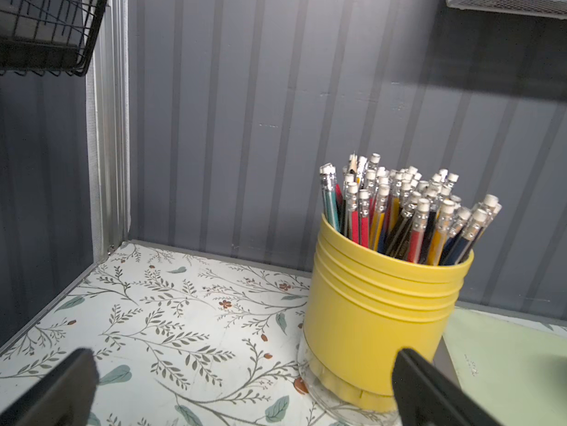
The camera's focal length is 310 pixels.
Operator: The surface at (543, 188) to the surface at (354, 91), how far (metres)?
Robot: Approx. 0.283 m
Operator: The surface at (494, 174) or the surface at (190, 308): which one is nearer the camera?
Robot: The surface at (190, 308)
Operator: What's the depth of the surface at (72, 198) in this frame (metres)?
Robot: Approx. 0.409 m
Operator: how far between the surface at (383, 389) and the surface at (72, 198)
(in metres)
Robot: Approx. 0.430 m
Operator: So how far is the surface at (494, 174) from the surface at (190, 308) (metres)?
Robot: Approx. 0.441 m
